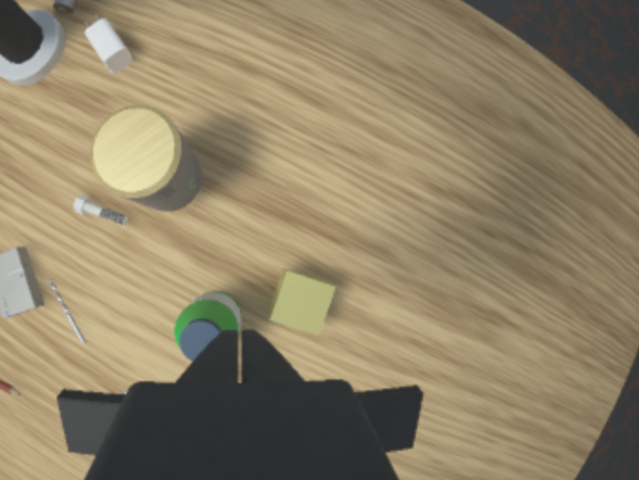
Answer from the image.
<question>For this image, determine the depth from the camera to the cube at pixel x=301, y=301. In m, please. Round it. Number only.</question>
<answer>0.35</answer>
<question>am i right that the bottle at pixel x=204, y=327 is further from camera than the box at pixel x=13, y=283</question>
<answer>No</answer>
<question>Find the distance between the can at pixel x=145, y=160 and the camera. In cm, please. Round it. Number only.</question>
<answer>25</answer>
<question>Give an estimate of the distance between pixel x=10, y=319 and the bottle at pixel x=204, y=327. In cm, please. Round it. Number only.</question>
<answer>25</answer>
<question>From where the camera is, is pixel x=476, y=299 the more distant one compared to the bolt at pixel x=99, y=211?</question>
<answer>Yes</answer>
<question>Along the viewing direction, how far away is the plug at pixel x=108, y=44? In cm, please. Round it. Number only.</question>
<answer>33</answer>
